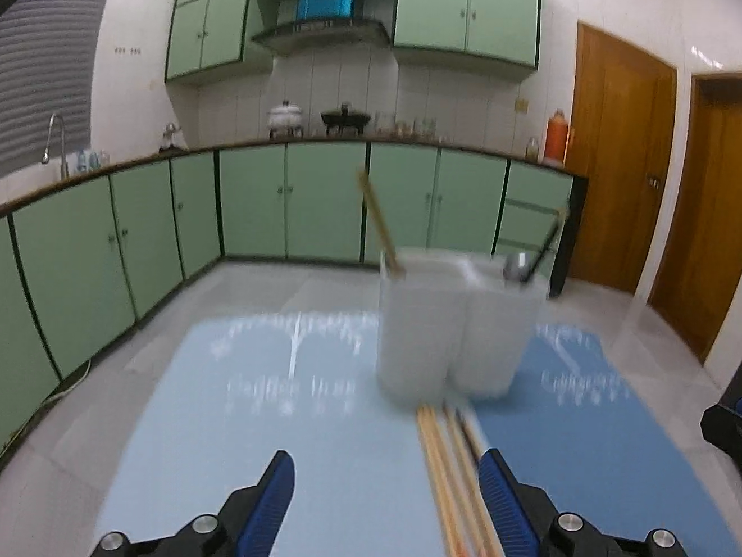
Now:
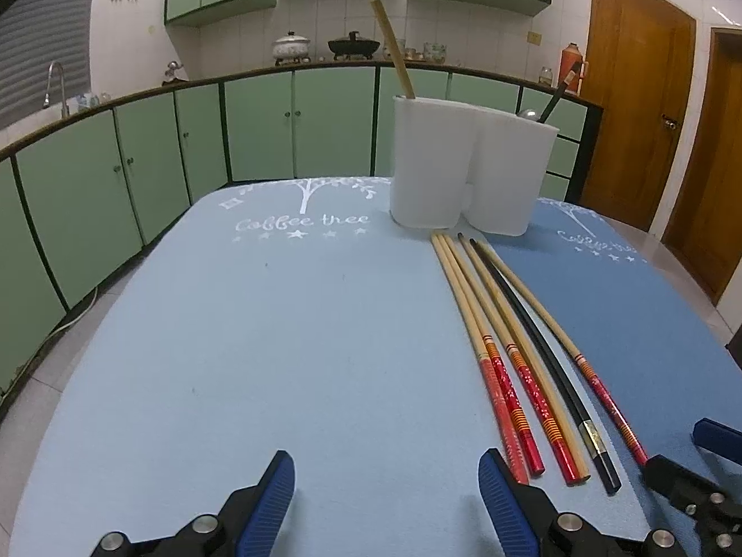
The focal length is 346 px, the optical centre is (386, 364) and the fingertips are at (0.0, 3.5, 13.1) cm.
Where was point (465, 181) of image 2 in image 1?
[451, 351]
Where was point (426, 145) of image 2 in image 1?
[411, 325]
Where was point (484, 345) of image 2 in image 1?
[457, 556]
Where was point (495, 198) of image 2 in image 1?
[481, 360]
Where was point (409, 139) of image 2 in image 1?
[394, 319]
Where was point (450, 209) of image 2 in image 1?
[436, 377]
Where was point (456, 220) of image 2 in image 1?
[442, 381]
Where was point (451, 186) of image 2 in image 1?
[437, 357]
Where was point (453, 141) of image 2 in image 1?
[440, 321]
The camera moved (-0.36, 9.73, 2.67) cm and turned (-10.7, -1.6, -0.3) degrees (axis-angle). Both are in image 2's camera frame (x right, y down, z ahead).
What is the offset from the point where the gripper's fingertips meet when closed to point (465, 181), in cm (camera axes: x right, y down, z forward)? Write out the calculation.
Match in image 1: (451, 351)
Lens distortion: too large to triangulate
Depth by eye ≈ 28.1 cm
Right of the camera ≈ 7.3 cm
Down from the camera ≈ -16.8 cm
Offset = (right, down, depth) - fingertips = (7.3, -16.8, 28.1) - (0.0, 3.5, 13.1) = (7.3, -20.3, 15.0) cm
Between the fingers? no
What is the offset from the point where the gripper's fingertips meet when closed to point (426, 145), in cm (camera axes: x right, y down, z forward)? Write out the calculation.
Match in image 1: (411, 325)
Lens distortion: too large to triangulate
Depth by eye ≈ 24.4 cm
Right of the camera ≈ 3.3 cm
Down from the camera ≈ -18.2 cm
Offset = (right, down, depth) - fingertips = (3.3, -18.2, 24.4) - (0.0, 3.5, 13.1) = (3.3, -21.7, 11.3) cm
Between the fingers? no
